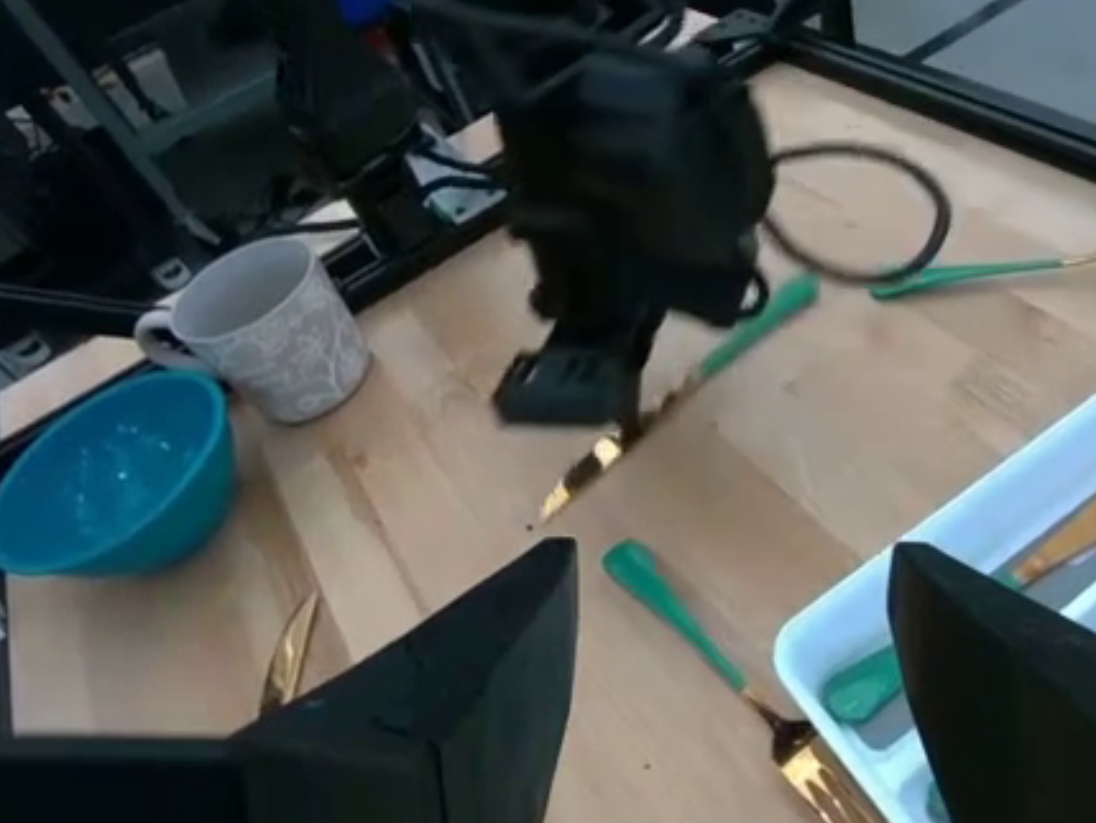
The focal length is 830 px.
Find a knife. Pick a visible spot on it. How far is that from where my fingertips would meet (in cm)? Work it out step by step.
Where the fingertips would meet: pixel (739, 567), depth ≈ 10.9 cm
Knife: pixel (790, 302), depth ≈ 53.0 cm
Forward = object depth − fingertip depth = 53.0 − 10.9 = 42.1 cm
Right of the fingertips ≈ 7.4 cm
Down from the fingertips ≈ -9.8 cm
Straight-line distance = √(forward² + right² + down²) = √(42.1² + 7.4² + (-9.8)²) = 43.9 cm
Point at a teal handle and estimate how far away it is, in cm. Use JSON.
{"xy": [931, 279], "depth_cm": 50.4}
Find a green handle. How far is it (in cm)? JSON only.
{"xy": [632, 563], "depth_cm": 42.8}
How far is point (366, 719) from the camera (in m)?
0.059
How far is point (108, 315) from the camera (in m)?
0.549
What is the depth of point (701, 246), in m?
0.332
